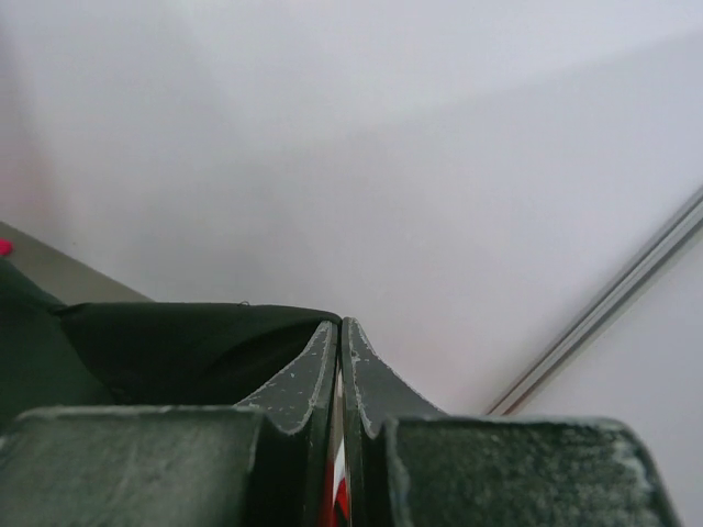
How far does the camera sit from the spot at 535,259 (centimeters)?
64.8 centimeters
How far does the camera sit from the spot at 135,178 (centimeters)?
72.9 centimeters
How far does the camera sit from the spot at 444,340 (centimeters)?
75.4 centimeters
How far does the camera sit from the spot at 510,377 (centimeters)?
76.1 centimeters
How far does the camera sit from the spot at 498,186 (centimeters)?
60.7 centimeters
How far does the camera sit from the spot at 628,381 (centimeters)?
66.8 centimeters
